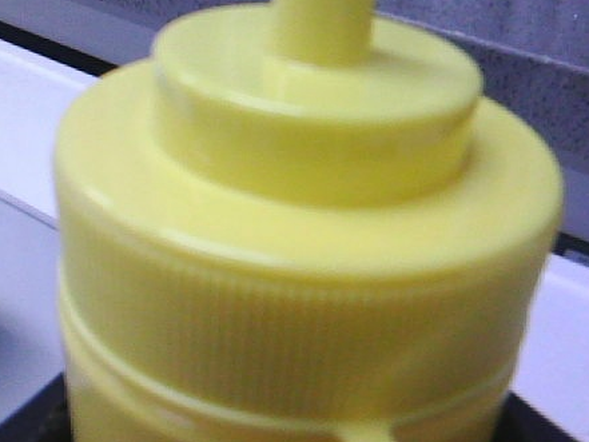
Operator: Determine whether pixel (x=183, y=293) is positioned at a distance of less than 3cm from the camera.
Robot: No
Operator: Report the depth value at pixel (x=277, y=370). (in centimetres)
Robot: Approx. 6.4cm
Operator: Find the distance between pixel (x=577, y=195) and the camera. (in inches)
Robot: Approx. 12.7in
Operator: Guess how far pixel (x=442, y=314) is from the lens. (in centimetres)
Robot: Approx. 6.5cm
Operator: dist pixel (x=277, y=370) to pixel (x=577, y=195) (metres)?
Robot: Approx. 0.295m
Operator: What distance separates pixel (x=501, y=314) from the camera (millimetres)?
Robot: Approx. 71mm
